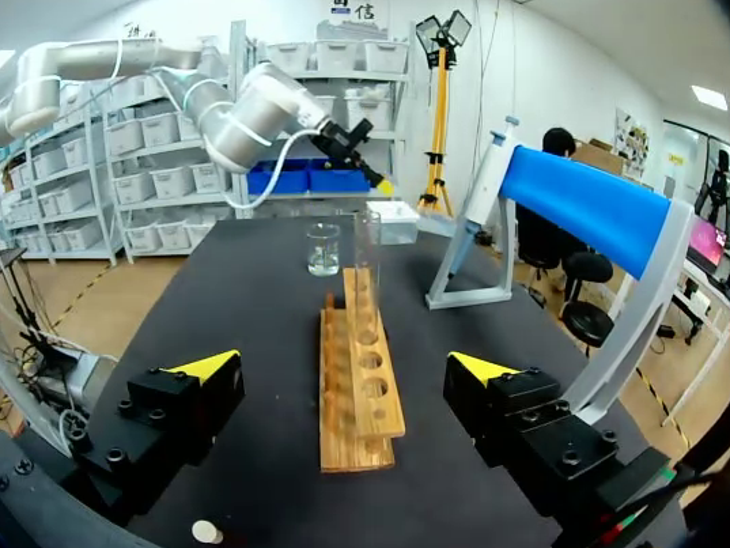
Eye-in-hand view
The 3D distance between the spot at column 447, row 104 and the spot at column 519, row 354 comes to 246 cm.
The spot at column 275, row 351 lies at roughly 36 cm from the camera.
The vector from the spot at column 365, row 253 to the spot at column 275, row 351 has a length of 22 cm.
